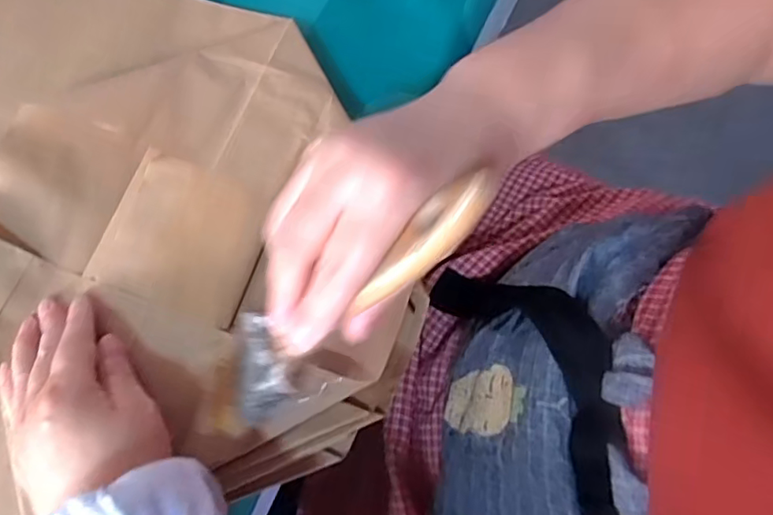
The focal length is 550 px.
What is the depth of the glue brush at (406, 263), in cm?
23.3
